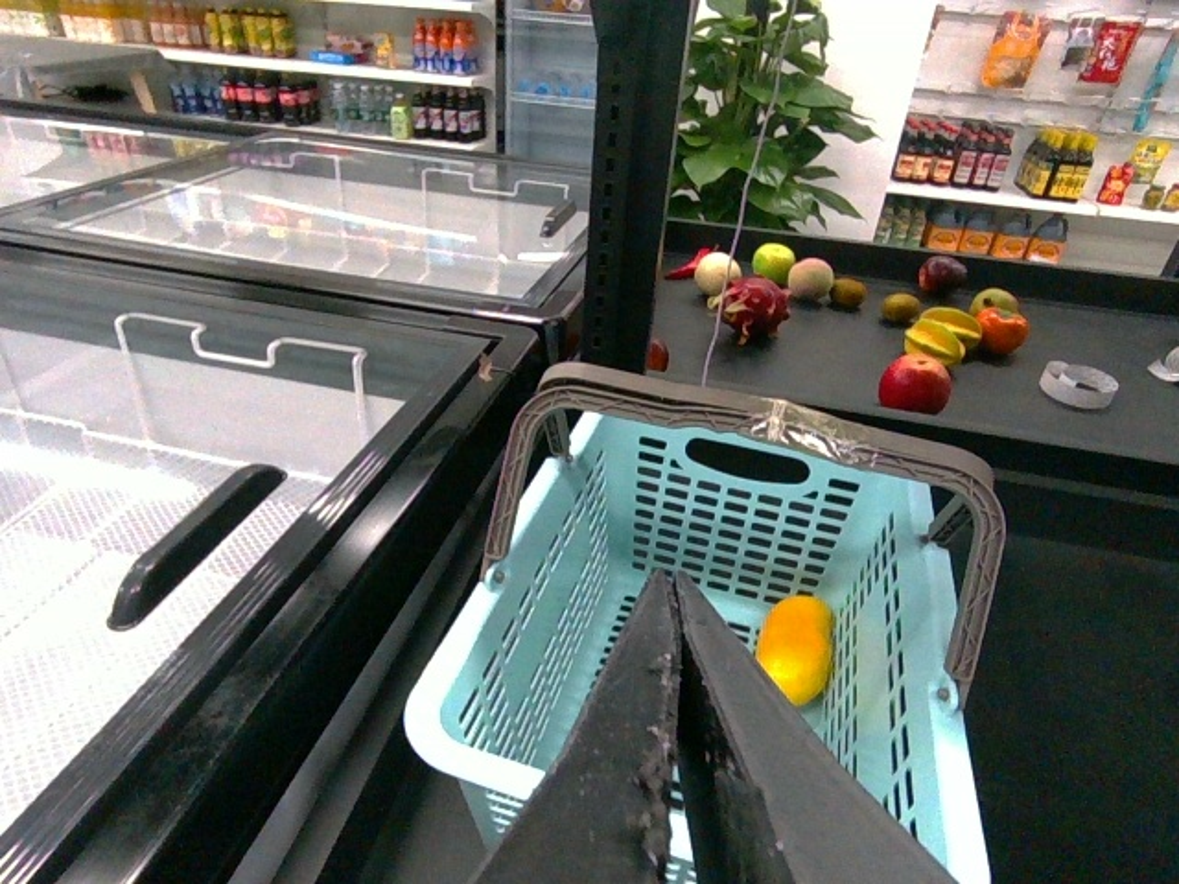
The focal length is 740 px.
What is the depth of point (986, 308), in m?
1.264
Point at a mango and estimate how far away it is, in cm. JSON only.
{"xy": [796, 645], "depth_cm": 61.1}
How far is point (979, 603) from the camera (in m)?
0.390
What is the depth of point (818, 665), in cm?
60.0
